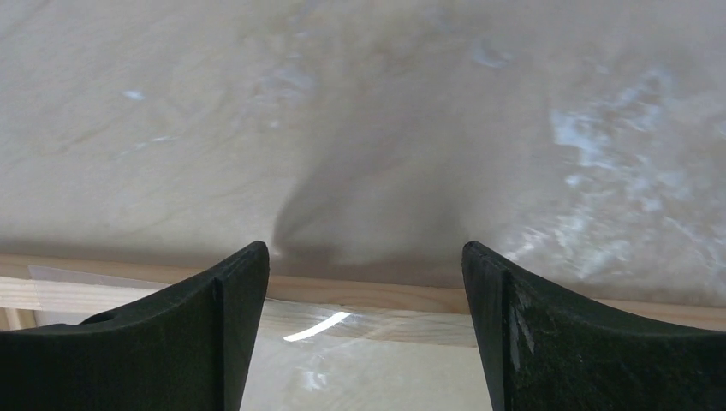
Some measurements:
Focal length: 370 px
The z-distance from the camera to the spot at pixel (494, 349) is 5 inches.
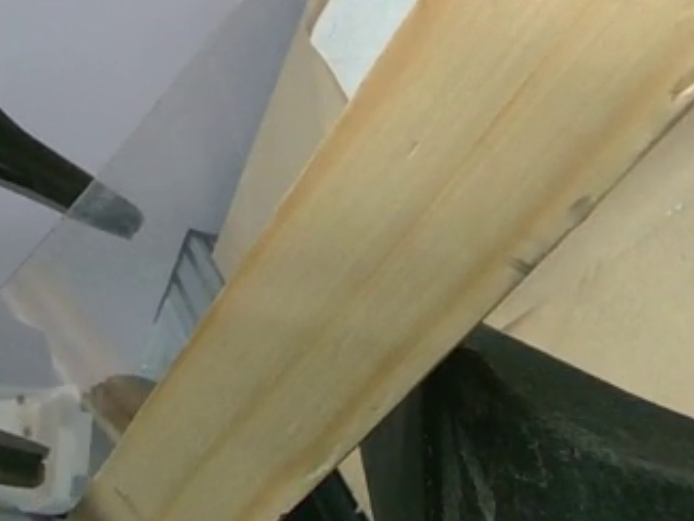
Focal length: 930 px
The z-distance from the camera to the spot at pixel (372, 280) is 4 inches.
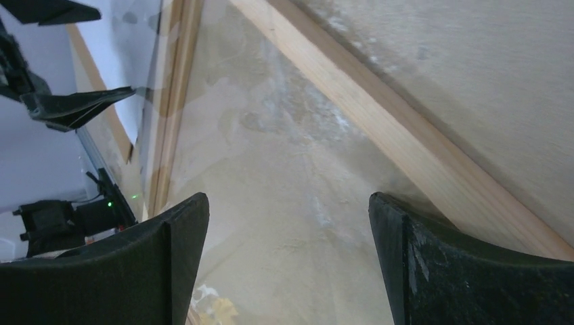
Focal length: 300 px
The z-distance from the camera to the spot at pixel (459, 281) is 3 inches.
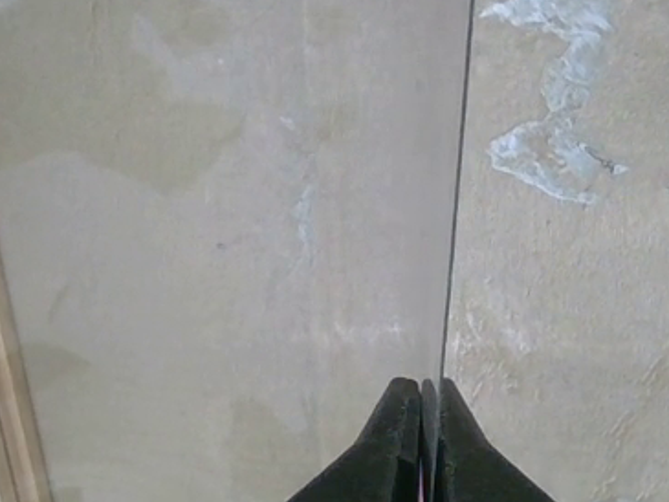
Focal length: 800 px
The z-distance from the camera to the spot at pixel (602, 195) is 8 inches.
